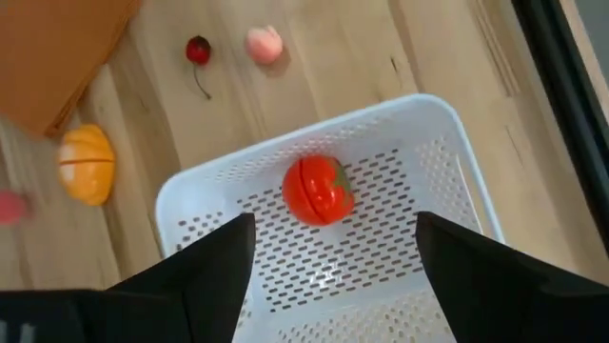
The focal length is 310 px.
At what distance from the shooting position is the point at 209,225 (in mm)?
246

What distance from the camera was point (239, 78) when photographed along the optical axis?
0.281 metres

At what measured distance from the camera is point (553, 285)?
58mm

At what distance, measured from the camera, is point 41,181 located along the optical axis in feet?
0.988

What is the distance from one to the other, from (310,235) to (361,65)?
0.154 metres

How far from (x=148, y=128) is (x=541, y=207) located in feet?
1.150

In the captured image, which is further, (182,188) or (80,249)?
(80,249)

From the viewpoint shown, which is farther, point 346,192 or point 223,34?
point 223,34

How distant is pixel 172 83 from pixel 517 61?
0.997 ft

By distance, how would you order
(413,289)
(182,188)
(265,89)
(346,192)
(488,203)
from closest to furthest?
(488,203) → (182,188) → (346,192) → (413,289) → (265,89)

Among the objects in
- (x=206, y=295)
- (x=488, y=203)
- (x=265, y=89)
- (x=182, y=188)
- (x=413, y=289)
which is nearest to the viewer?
(x=206, y=295)

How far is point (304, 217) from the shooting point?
228mm

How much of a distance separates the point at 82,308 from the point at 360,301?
0.254 m

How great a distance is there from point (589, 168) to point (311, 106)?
22.8 cm

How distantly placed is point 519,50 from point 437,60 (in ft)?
0.219

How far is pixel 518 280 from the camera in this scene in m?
0.061

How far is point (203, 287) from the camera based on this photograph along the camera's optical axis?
66 millimetres

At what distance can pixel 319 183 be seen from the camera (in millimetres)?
218

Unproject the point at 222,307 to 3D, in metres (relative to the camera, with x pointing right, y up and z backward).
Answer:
(-0.022, -0.034, -0.077)

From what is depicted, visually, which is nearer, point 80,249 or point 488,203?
point 488,203

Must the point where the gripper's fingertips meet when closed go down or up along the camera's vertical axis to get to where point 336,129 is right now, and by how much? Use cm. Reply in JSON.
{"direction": "up", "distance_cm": 4.7}

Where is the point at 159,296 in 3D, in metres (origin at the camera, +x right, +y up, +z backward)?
(-0.026, -0.021, -0.052)

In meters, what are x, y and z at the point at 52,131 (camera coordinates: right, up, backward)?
(-0.247, 0.040, -0.293)

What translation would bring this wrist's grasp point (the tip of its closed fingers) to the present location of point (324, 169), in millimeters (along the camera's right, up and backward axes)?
(0, 21, -114)

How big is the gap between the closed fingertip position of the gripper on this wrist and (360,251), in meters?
0.163

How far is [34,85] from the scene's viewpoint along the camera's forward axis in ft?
0.964

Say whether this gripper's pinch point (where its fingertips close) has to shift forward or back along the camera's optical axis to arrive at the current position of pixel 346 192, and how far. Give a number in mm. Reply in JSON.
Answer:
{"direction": "forward", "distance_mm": 119}
